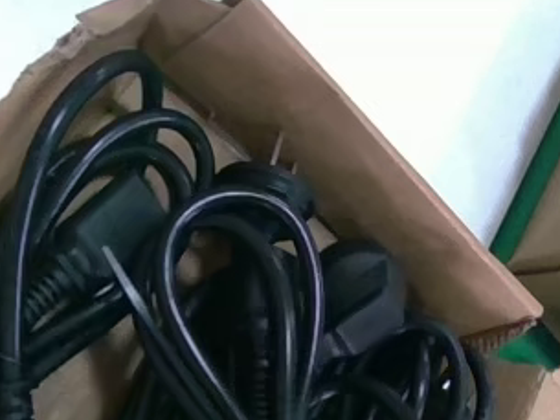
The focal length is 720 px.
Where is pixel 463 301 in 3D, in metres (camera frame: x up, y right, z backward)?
(-0.038, 0.076, -0.291)

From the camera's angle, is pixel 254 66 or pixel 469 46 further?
pixel 469 46

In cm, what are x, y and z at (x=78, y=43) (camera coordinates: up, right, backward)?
(4.4, -5.3, -19.5)

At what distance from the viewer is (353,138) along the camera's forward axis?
9.75 inches

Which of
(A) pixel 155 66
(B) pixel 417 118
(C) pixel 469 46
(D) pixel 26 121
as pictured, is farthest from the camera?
(C) pixel 469 46

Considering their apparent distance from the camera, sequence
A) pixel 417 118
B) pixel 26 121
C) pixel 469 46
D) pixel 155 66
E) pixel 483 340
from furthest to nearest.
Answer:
pixel 469 46 → pixel 417 118 → pixel 483 340 → pixel 155 66 → pixel 26 121

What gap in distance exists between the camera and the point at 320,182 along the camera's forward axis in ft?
0.89

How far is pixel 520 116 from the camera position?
37.9 centimetres

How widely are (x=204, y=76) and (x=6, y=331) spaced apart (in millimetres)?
110

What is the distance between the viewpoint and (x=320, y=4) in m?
0.32

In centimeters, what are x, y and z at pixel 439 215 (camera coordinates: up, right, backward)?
(-0.2, 5.8, -25.7)

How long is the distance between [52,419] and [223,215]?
0.08m

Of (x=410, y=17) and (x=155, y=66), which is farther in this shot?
(x=410, y=17)

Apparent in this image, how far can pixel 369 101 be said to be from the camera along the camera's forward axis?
0.32 metres

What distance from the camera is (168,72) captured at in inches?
10.28

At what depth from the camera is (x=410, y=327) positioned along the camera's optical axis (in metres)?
0.26

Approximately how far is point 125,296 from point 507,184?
0.23 metres

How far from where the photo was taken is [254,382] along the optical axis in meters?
0.21

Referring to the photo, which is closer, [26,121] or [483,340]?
[26,121]

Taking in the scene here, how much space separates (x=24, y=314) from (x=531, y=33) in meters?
0.32

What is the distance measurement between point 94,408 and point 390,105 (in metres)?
0.18

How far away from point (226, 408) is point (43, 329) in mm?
61

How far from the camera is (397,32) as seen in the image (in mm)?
339
